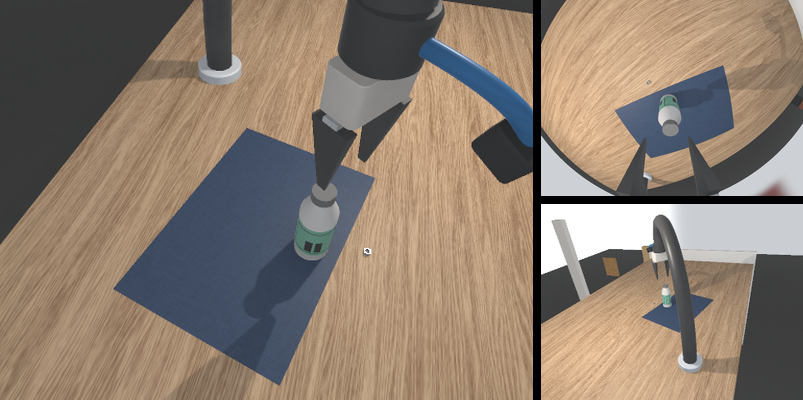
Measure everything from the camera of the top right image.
Q1. Pick the nearer of the bottle at (x=669, y=115) and the spot at (x=656, y=104).
A1. The bottle at (x=669, y=115)

Q2. Pick the nearer of the spot at (x=733, y=111) and the spot at (x=683, y=1).
A2. The spot at (x=683, y=1)

Q3. Pick the nearer of the spot at (x=634, y=66) and the spot at (x=719, y=106).
A3. The spot at (x=634, y=66)

Q4. Camera-to-spot at (x=706, y=96) range?
A4. Approx. 12.3 inches

Q5. What's the length of the vector from the bottle at (x=669, y=115) to the spot at (x=656, y=104)?
A5. Approx. 4.4 inches

Q6. Checking: how far is the spot at (x=590, y=6) from my camera right now?
A6. Approx. 7.2 inches

